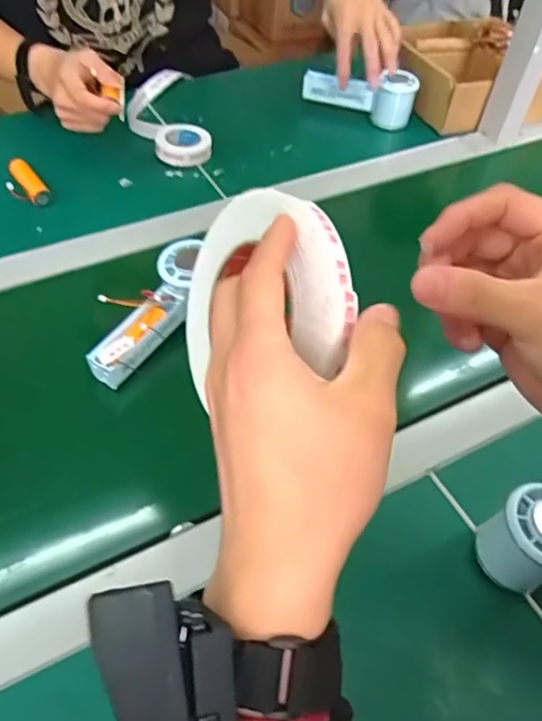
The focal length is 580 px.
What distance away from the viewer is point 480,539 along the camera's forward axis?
1.358 feet

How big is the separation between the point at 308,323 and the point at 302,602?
11.8 cm

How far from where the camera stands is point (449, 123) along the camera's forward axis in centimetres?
77.2

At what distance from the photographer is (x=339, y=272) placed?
0.855 feet

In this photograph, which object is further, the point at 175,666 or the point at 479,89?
the point at 479,89

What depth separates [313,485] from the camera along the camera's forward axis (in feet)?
0.709

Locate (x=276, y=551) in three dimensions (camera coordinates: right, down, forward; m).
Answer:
(0.002, 0.070, 0.214)

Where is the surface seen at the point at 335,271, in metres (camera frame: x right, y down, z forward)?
(0.029, -0.040, 0.260)

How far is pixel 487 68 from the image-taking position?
0.816 metres

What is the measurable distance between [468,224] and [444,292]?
36mm

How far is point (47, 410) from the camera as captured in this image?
1.040 metres

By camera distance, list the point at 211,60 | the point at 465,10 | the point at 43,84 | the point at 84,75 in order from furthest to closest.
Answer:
the point at 465,10
the point at 211,60
the point at 43,84
the point at 84,75

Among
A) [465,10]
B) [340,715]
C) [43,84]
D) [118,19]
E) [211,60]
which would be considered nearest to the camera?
[340,715]

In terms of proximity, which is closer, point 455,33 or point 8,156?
point 8,156

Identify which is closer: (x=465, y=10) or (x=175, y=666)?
(x=175, y=666)

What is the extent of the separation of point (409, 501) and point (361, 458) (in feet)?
0.832

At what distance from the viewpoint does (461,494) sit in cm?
44.7

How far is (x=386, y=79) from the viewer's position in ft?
2.503

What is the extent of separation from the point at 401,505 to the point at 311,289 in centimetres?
24.6

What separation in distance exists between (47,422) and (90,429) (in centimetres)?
7.5

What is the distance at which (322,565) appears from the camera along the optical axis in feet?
0.694

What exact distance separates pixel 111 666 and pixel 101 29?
82.2 cm

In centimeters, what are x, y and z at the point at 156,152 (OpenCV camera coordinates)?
(-14.0, -25.4, 71.1)
